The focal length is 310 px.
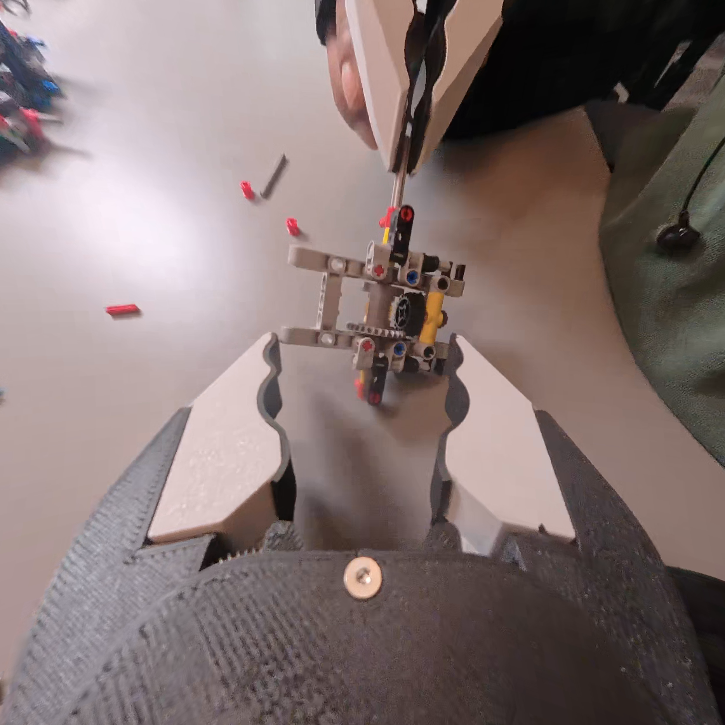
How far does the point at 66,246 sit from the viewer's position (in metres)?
0.196

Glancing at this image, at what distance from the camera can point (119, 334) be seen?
0.176 m

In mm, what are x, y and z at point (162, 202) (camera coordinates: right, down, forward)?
(-133, -106, 211)

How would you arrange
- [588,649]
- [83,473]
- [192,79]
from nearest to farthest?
1. [588,649]
2. [83,473]
3. [192,79]

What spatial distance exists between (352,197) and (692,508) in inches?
10.04

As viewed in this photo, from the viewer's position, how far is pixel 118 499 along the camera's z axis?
0.215 ft

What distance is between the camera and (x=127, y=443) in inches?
6.13

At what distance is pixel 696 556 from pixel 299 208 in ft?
0.926

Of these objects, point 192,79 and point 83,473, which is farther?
point 192,79

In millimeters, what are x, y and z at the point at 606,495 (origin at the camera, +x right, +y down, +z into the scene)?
(53, 29, 67)

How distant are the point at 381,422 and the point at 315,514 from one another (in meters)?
0.053

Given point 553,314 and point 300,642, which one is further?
point 553,314

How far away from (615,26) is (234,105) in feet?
0.955

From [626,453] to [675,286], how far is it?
0.088 metres

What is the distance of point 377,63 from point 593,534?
163mm

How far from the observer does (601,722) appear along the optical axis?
0.037 metres

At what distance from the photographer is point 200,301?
0.185 metres

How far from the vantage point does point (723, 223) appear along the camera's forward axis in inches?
5.51

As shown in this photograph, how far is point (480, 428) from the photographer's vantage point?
83 millimetres

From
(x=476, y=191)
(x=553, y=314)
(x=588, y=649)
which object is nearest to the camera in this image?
(x=588, y=649)

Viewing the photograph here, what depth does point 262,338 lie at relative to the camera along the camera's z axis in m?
0.123

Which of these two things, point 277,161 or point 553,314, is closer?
point 553,314

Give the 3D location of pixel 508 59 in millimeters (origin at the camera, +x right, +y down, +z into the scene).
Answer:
(110, -227, 235)
